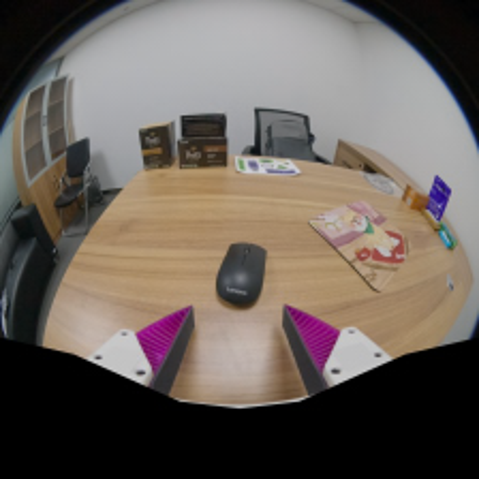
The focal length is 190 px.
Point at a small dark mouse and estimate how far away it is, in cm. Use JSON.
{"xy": [242, 272], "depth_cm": 22.9}
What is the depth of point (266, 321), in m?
0.21
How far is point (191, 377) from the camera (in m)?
0.16
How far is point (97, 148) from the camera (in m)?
1.42
